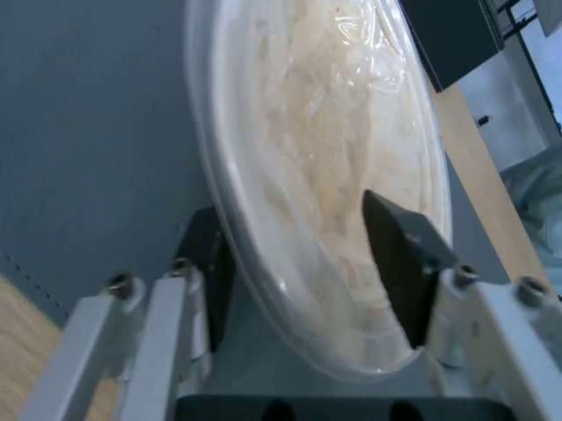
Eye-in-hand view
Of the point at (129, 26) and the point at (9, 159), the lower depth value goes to the point at (9, 159).
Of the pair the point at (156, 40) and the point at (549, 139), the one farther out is the point at (549, 139).
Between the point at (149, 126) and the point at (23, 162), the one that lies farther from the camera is the point at (149, 126).
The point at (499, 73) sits 231.1 centimetres from the camera.
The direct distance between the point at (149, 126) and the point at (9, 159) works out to 5.2 centimetres.
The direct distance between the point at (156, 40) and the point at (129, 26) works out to 1.3 centimetres.
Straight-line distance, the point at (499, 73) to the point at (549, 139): 53.7 centimetres.
